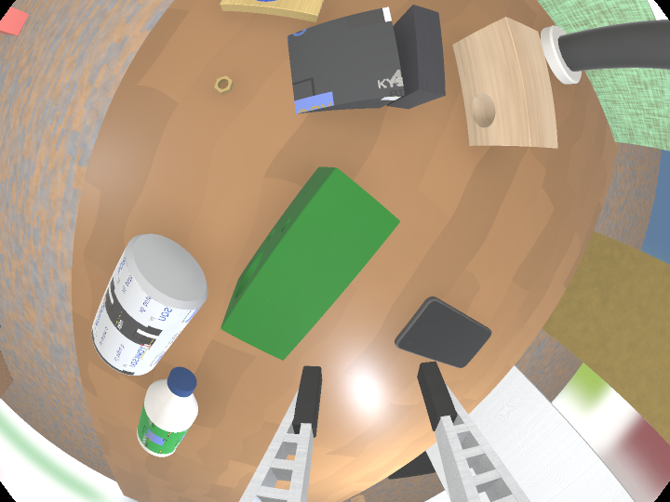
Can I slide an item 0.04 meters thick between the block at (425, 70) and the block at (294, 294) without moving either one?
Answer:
Yes.
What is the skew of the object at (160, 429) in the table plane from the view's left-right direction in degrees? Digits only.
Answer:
53
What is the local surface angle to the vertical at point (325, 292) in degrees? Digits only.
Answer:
90
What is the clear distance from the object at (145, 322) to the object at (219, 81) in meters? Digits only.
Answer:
0.12
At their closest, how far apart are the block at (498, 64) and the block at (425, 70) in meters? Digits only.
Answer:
0.05
